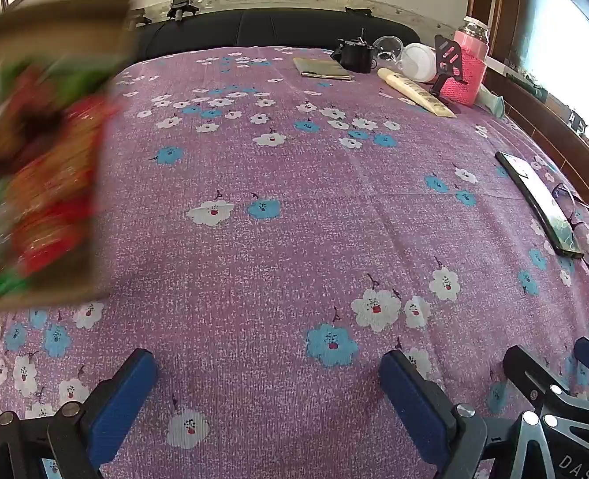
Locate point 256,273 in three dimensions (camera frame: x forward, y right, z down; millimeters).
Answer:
(136, -19, 17)

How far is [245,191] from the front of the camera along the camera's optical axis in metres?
0.176

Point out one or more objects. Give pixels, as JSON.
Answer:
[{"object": "shallow brown cardboard box", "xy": [65, 26]}, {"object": "snack packets", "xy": [37, 180]}]

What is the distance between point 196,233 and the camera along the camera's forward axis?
0.493ft

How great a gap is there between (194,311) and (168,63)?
546mm

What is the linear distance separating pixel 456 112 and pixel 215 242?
1.416 ft

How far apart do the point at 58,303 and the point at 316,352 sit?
14.6 centimetres

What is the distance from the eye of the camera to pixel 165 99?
28.4 cm

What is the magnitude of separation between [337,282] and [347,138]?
0.153 m

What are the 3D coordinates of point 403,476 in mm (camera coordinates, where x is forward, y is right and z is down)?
(75, 51, 97)

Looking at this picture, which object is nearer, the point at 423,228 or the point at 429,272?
the point at 429,272

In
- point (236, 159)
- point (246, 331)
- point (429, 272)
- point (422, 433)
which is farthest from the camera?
point (236, 159)

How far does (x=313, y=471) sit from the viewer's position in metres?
0.078

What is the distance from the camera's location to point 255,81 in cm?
32.9

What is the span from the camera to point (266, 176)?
0.617 ft

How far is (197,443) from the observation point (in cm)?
8.0

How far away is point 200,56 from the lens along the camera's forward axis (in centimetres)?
45.4

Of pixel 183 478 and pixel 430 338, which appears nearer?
pixel 183 478
